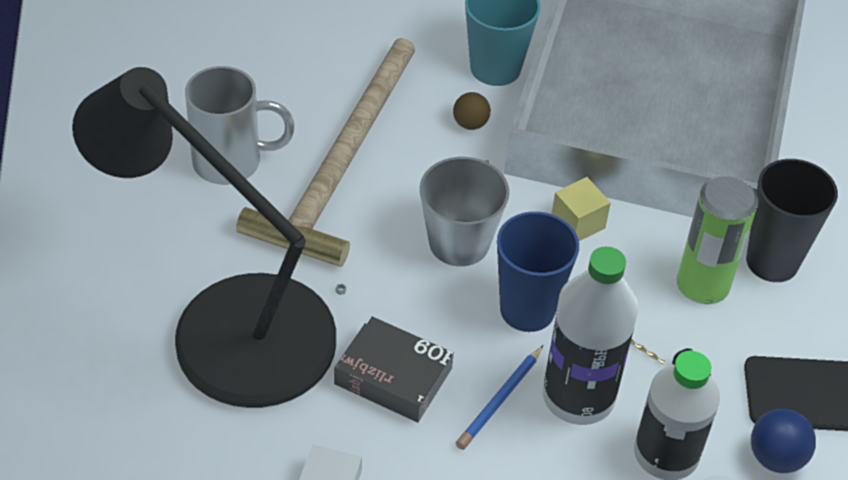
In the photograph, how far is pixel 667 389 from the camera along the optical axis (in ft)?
4.273

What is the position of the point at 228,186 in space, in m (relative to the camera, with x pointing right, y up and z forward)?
(-0.198, 0.054, 1.570)

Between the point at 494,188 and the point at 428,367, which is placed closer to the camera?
the point at 428,367

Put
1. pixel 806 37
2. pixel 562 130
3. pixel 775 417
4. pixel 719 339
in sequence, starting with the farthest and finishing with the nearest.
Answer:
pixel 806 37 → pixel 562 130 → pixel 719 339 → pixel 775 417

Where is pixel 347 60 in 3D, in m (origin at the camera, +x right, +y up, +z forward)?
(-0.083, 0.196, 1.694)

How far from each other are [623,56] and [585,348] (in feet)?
1.641

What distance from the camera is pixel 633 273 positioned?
1.521 metres

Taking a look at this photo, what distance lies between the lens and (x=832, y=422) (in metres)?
1.410

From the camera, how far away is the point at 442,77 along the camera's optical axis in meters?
1.683

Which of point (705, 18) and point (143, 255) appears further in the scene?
point (705, 18)

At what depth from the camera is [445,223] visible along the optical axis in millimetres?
1454

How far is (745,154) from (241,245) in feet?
1.755

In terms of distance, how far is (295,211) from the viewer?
4.994 ft

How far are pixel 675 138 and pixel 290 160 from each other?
0.405 metres

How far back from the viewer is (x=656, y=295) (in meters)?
1.505

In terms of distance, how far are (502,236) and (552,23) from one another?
0.335 m

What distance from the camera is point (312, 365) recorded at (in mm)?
1412
